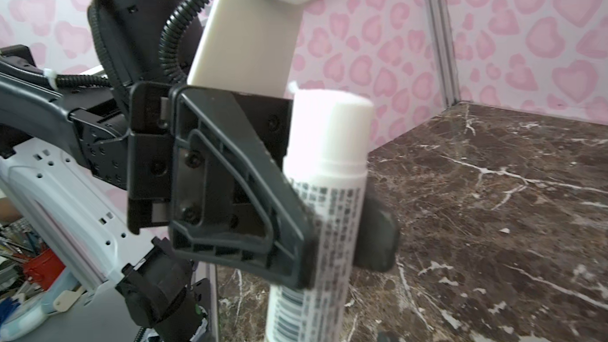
Query: sideways move needed to align with the marble? Round it. Tell me briefly.
Result: It comes to 11 inches right.
Query: Robot self-check: advance 3 inches in gripper direction; still short of the marble? True or false?
Result: true
Query: You're looking through the wrist camera. How would you move to aim straight at the white glue stick? Round it. Tell me briefly.
Result: I'd say 0 inches right and 2 inches up.
